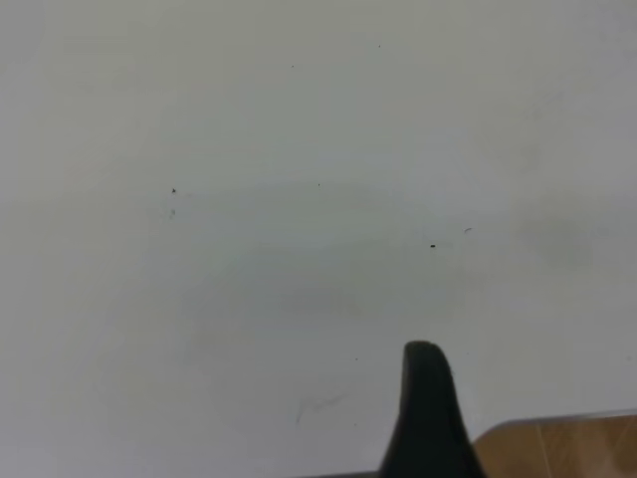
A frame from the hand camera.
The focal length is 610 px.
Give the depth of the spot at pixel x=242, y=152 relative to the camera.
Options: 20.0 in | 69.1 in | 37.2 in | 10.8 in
20.0 in
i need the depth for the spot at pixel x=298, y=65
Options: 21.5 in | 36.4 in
21.5 in
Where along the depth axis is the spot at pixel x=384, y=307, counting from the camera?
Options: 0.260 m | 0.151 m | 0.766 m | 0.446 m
0.446 m
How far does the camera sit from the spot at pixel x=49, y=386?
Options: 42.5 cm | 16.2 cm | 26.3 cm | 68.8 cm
42.5 cm
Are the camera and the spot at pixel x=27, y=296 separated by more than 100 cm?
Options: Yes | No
No
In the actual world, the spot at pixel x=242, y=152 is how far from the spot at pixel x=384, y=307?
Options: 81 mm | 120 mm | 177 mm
177 mm
